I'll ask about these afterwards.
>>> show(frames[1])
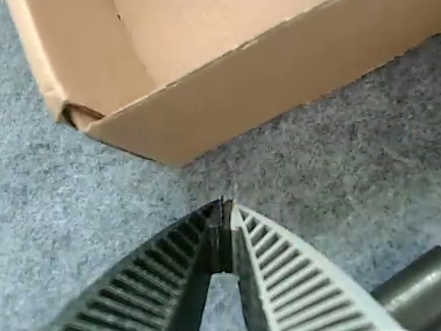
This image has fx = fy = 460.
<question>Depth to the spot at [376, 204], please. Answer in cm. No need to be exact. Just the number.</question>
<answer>14</answer>
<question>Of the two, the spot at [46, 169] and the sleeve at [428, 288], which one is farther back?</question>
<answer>spot at [46, 169]</answer>
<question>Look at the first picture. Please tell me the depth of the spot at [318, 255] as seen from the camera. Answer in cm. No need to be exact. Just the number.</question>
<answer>10</answer>
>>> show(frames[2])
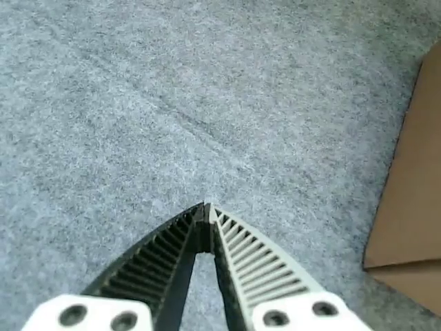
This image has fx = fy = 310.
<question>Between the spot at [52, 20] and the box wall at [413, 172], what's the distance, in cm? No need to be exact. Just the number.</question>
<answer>24</answer>
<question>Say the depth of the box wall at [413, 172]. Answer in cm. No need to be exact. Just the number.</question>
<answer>17</answer>
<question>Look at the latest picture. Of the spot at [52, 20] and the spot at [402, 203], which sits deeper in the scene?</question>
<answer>spot at [52, 20]</answer>
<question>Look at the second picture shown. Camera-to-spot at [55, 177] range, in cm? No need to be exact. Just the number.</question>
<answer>16</answer>
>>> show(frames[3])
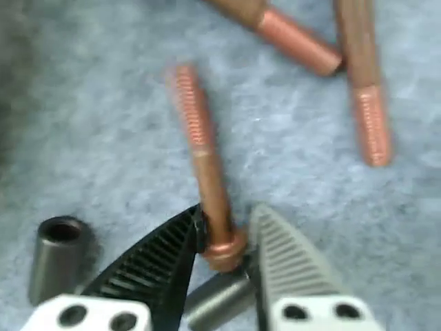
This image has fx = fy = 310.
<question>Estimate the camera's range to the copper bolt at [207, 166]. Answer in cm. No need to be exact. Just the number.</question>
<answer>11</answer>
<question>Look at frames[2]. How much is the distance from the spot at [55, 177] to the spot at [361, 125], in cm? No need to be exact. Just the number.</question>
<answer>19</answer>
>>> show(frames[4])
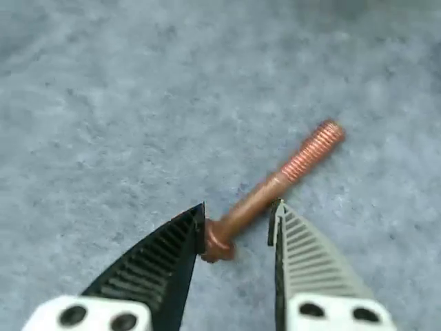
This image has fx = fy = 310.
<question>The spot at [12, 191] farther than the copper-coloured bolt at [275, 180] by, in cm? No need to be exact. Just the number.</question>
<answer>3</answer>
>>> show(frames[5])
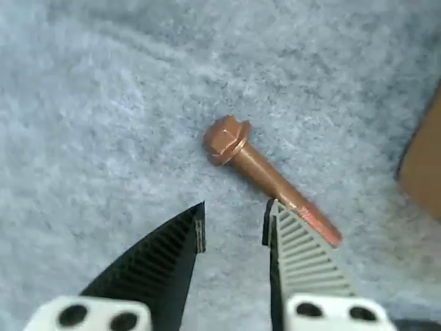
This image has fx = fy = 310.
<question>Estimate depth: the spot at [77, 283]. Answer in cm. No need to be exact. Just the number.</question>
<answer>15</answer>
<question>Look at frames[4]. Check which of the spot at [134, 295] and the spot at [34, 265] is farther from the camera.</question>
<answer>spot at [34, 265]</answer>
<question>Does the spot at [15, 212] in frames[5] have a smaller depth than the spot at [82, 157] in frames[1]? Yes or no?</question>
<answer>yes</answer>
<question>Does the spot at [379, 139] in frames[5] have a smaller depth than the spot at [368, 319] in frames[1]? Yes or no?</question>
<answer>no</answer>
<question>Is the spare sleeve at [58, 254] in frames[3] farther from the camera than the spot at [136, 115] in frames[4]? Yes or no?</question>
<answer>no</answer>
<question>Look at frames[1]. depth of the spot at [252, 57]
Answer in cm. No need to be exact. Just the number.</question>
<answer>11</answer>
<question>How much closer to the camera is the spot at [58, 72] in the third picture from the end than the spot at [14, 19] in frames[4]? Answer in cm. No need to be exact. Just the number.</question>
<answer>2</answer>
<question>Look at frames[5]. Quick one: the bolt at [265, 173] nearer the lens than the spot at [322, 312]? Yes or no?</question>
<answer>no</answer>
